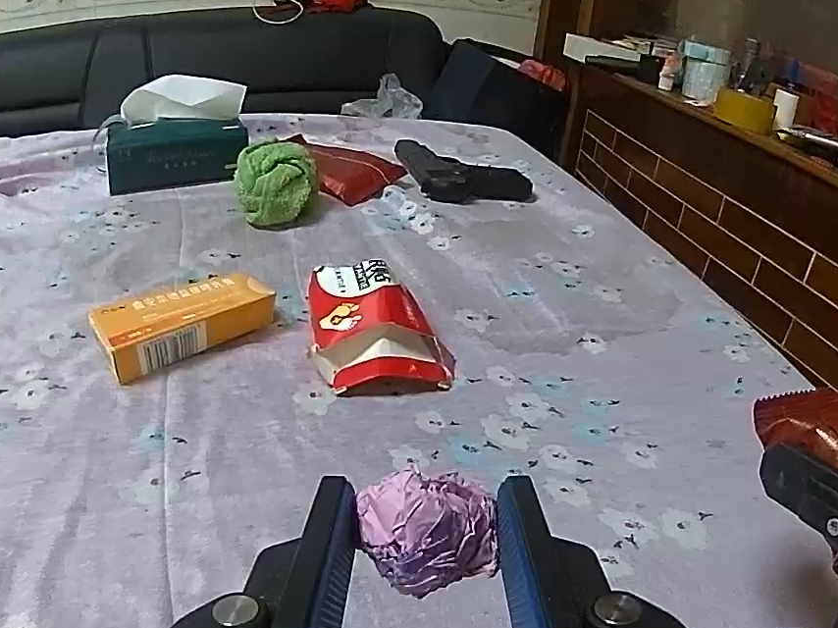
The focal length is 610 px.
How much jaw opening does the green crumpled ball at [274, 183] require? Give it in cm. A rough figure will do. 7
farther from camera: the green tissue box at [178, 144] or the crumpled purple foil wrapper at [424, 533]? green tissue box
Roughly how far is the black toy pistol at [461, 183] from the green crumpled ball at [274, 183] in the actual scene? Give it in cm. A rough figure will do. 19
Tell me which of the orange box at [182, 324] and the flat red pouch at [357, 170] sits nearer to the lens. orange box
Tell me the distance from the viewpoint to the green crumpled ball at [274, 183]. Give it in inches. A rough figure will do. 18
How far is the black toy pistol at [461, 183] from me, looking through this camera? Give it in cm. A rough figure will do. 58
